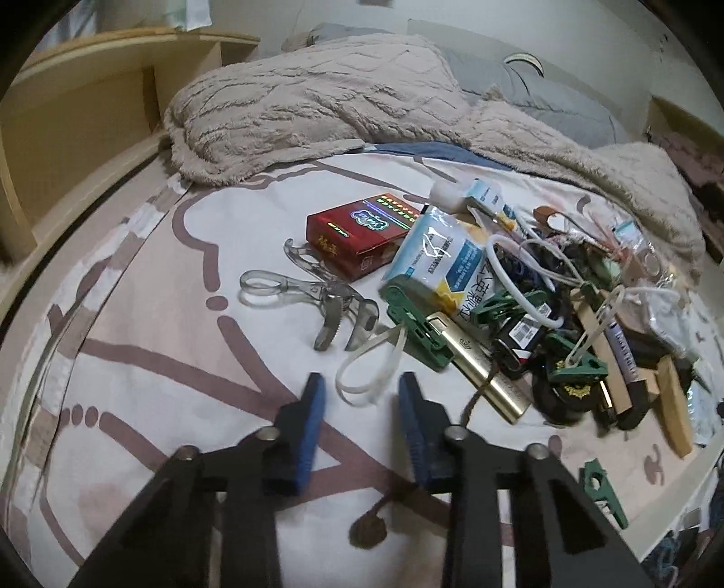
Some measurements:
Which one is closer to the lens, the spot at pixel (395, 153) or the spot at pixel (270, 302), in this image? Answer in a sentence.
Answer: The spot at pixel (270, 302) is nearer.
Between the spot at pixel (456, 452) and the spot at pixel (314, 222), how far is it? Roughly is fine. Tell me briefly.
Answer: Roughly 17 cm.
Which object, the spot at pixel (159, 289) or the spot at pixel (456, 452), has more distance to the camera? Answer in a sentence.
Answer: That would be the spot at pixel (159, 289).
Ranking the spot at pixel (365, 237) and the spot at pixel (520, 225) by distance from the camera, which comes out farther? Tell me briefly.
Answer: Farther: the spot at pixel (520, 225)
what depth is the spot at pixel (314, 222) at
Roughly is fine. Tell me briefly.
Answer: Roughly 19 cm from the viewpoint.
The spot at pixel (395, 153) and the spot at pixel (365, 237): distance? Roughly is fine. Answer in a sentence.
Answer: It's about 26 cm.
